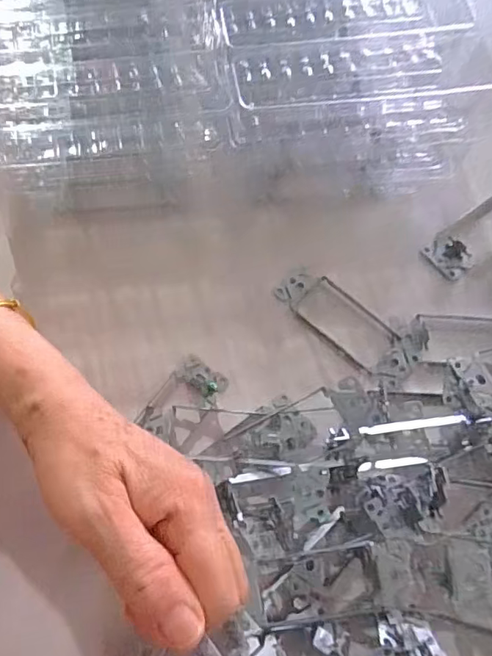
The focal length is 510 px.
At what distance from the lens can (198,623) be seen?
200mm

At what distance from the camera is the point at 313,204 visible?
43.4 centimetres

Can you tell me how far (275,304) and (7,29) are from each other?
0.286 m

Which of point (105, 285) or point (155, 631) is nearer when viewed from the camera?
point (155, 631)

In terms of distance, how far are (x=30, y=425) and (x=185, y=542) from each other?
96mm

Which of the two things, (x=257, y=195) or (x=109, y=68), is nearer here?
(x=109, y=68)

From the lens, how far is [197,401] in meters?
0.352

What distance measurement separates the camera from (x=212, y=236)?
41.1 cm

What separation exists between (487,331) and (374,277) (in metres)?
0.083

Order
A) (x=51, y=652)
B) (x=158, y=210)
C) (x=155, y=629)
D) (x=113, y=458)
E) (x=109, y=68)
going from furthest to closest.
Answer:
(x=158, y=210), (x=109, y=68), (x=51, y=652), (x=113, y=458), (x=155, y=629)

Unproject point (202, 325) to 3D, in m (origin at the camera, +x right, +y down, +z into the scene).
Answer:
(-0.037, -0.001, 0.378)

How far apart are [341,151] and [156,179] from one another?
13.8cm

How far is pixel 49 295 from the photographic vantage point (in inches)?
14.31

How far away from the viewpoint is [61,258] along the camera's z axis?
14.89 inches

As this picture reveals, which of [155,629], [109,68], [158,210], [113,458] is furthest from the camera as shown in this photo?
[158,210]

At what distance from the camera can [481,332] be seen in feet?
1.341

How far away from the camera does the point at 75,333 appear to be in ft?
1.159

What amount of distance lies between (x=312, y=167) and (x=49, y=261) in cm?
21.0

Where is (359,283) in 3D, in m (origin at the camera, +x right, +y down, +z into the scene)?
(0.075, -0.031, 0.415)

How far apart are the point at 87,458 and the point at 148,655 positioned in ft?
0.477

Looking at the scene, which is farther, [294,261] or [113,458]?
[294,261]

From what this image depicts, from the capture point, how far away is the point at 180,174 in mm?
387

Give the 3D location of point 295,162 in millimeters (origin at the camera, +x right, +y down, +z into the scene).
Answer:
(28, -121, 403)
